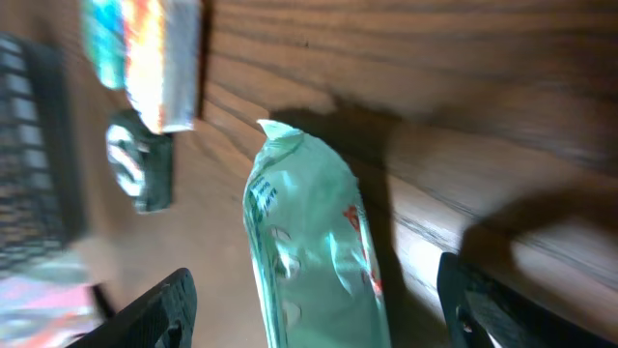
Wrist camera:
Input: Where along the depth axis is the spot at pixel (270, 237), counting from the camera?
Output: Roughly 10.4 cm.
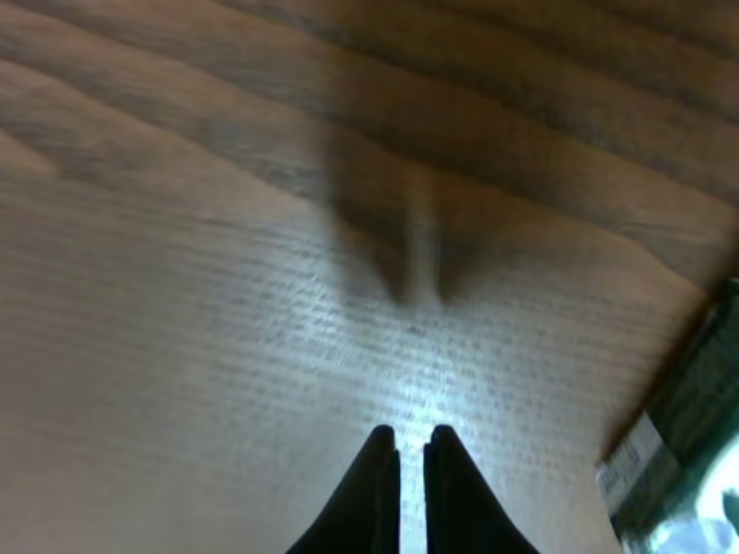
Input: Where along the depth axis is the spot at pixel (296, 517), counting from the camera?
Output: Roughly 14.5 cm.
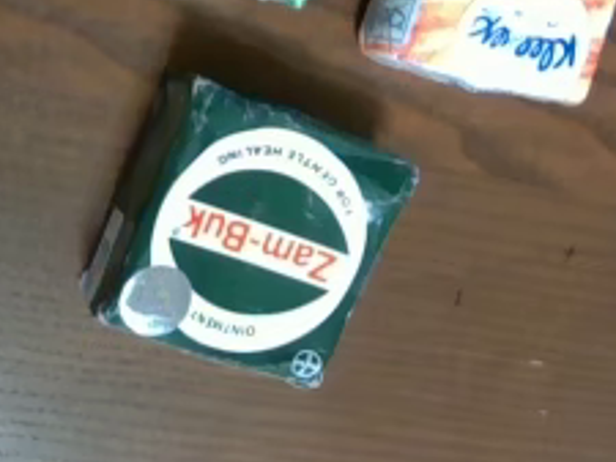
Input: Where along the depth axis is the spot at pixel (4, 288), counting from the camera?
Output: Roughly 21.4 cm.
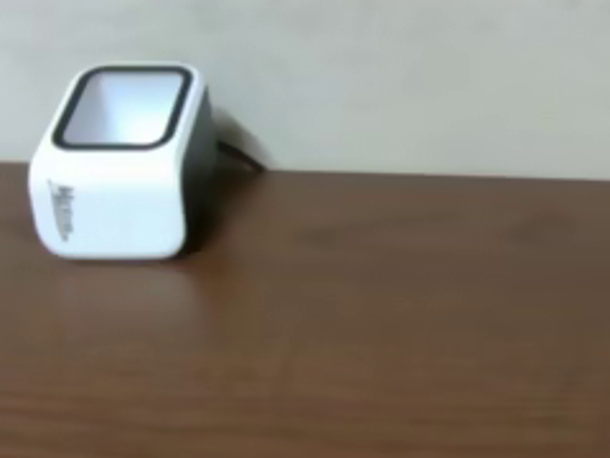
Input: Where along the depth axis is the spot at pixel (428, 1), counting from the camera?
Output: Roughly 56.4 cm.
